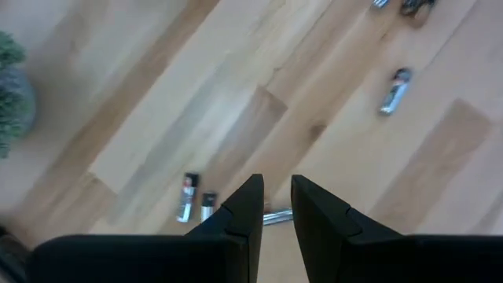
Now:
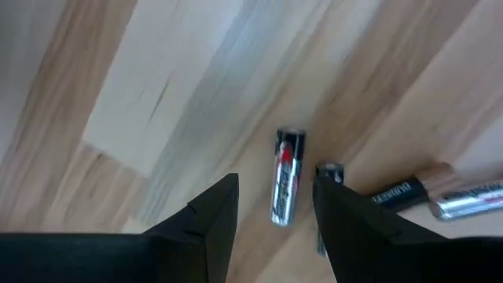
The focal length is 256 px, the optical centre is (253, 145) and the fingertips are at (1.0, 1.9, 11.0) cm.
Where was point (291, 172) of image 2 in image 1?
[190, 194]
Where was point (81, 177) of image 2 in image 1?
[79, 192]
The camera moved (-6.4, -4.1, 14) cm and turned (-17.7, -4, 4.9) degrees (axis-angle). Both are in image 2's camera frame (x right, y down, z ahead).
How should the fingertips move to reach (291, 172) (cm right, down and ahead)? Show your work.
In image 1: (190, 194)
Lens distortion: small
With the camera's turn undone = (190, 194) rotated by (17.7, 4, -4.9) degrees = (210, 118)
Disparity in x = 210 − 291 = -81 px
Pixels from centre = 210 − 253 = -43 px
Depth = (focal length × move right − pixels from centre × move ahead) ÷ disparity = (256 × (-6.4) − (-43) × 14) ÷ (-81) = (-1638.4 − (-602)) ÷ (-81) = -1036.4 ÷ (-81) = 12.8 cm
Right of the camera = (x − centre x) × depth ÷ focal length = (291 − 253) × 12.8 ÷ 256 = 1.9 cm
Down from the camera = (y − centre y) × depth ÷ focal length = (172 − 145) × 12.8 ÷ 256 = 1.4 cm
From the fingertips = (right, down, depth) − fingertips = (1.9, 1.4, 12.8) − (1.0, 1.9, 11.0) = (0.9, -0.5, 1.8) cm
Would closing now pinch that exact spot? no
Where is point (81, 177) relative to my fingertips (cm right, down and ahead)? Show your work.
In image 1: (79, 192)
Lens distortion: small
With the camera's turn undone = (79, 192) rotated by (17.7, 4, -4.9) degrees = (108, 125)
Disparity in y = 125 − 177 = -52 px
Pixels from centre = 125 − 145 = -20 px
Depth = (focal length × move down − pixels from centre × move ahead) ÷ disparity = (256 × (-4.1) − (-20) × 14) ÷ (-52) = (-1049.6 − (-280)) ÷ (-52) = -769.6 ÷ (-52) = 14.8 cm
Right of the camera ≈ -10.1 cm
Down from the camera ≈ 1.9 cm
From the fingertips = (right, down, depth) − fingertips = (-10.1, 1.9, 14.8) − (1.0, 1.9, 11.0) = (-11.1, 0.0, 3.8) cm
Would closing now pinch that exact spot? no
